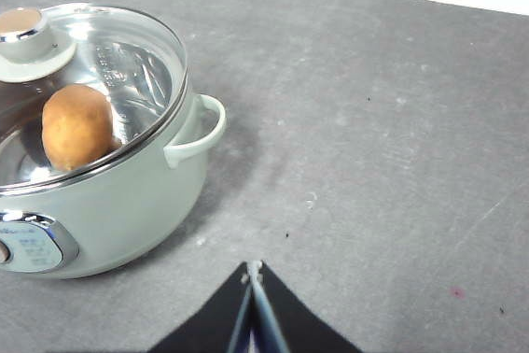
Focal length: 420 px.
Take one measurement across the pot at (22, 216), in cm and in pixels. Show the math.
Physical size ≈ 25.1 cm
Edge pixels: (86, 4), (86, 275)
Size in the image = 275 − 4 = 271 px
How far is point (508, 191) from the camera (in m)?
0.44
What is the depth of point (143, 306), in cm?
37.5
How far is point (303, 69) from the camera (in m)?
0.59
